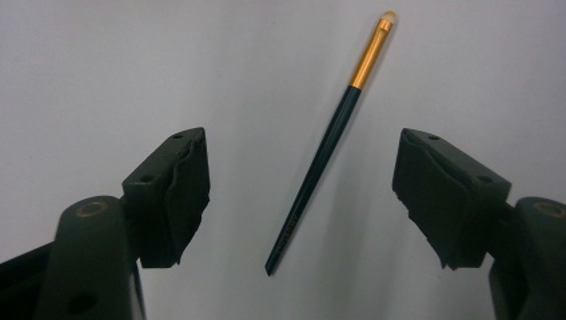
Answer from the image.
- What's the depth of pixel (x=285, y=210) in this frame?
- 16.1 cm
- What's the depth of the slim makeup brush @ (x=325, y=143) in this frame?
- 15.3 cm
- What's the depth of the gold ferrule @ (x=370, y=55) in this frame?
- 14.5 cm
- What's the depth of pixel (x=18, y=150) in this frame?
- 21.1 cm
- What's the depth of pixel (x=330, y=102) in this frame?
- 15.4 cm
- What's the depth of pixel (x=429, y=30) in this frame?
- 14.2 cm
